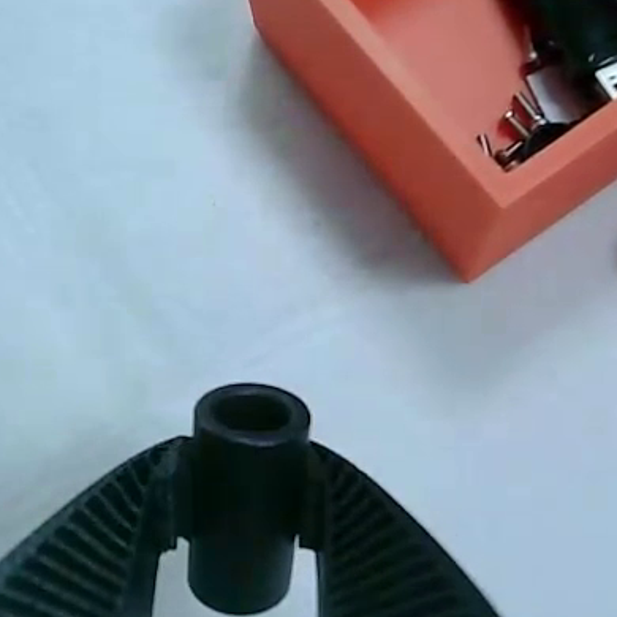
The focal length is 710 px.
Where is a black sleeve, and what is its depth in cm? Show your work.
Position in the image: (249, 532)
Edge pixels: (247, 615), (253, 385)
Span in the image = √((253 - 247)² + (615 - 385)²) = 230 px
Physical span ≈ 4.3 cm
Distance from the camera = focal length · physical span / span in the image = 710 · 4.3 / 230 = 13.3 cm
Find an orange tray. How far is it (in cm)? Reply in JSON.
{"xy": [380, 136], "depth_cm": 17.8}
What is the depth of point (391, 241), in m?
0.20
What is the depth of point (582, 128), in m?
0.14
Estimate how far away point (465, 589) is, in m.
0.09
